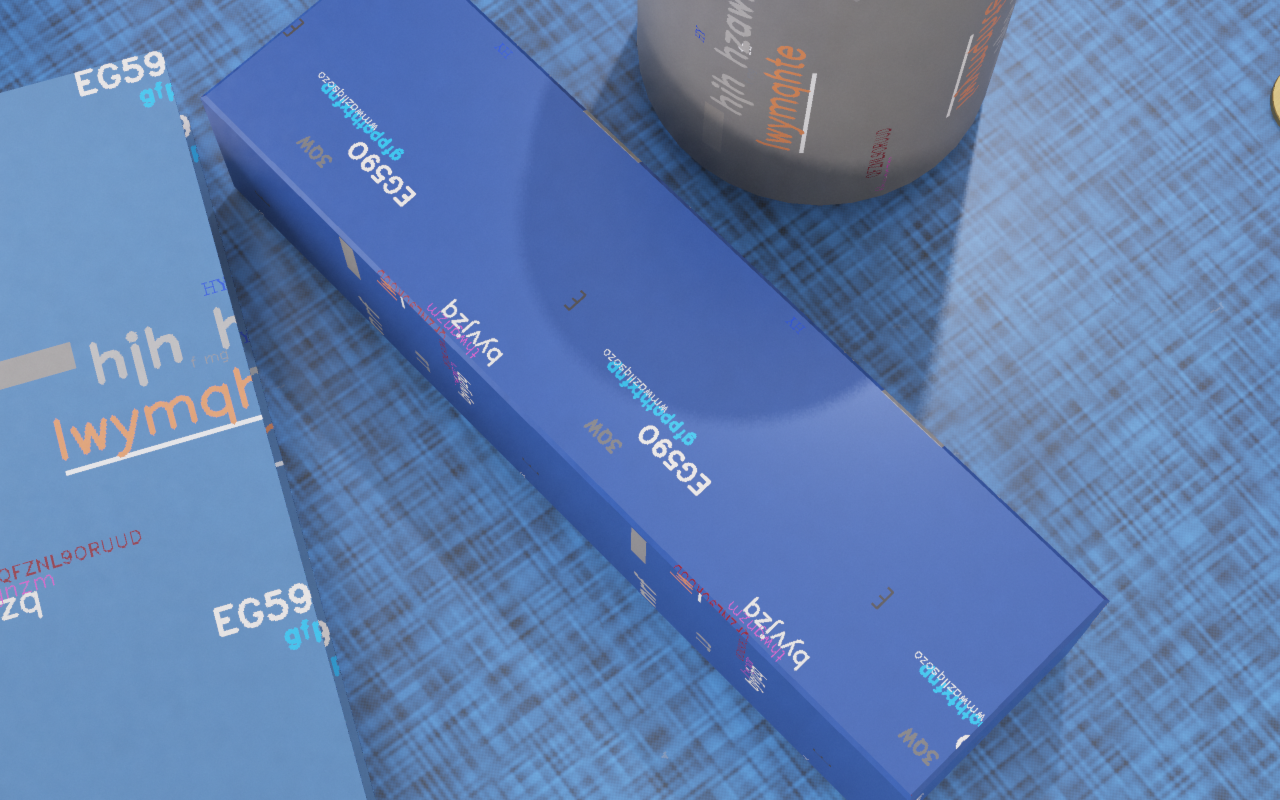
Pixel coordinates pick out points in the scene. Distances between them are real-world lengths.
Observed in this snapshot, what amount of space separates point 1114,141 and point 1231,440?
63mm

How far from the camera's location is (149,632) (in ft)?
1.250

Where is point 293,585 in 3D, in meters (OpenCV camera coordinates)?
(-0.058, 0.031, 0.384)

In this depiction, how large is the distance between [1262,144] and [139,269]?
0.701 ft

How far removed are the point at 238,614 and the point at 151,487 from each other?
0.090 feet

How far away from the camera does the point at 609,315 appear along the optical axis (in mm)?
388

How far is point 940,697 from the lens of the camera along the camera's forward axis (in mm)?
366

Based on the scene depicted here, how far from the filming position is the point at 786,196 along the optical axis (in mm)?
428

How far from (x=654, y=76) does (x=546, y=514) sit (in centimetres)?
8.4

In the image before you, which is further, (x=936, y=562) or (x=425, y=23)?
(x=425, y=23)

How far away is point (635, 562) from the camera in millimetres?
395

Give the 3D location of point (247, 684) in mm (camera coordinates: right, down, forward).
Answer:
(-65, 47, 378)

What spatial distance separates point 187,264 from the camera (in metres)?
0.403

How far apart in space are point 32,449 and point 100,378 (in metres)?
0.017

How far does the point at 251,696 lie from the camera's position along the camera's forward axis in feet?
1.239

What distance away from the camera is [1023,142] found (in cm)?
44.2

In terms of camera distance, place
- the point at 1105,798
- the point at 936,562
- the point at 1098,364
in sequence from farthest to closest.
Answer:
the point at 1098,364, the point at 1105,798, the point at 936,562

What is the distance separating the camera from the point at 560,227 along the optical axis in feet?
1.289

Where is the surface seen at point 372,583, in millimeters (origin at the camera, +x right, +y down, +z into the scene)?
(-48, 33, 412)

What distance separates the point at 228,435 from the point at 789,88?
113mm

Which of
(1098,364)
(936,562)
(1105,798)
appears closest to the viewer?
(936,562)

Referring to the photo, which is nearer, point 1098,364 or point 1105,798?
point 1105,798

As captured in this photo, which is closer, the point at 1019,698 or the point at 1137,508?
the point at 1019,698
